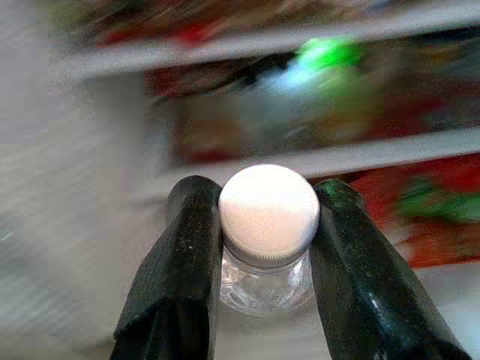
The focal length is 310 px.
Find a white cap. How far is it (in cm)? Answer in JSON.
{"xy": [268, 206], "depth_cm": 8.4}
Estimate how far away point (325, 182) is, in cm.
9.2
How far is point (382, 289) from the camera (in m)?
0.057
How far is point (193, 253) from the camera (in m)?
0.063
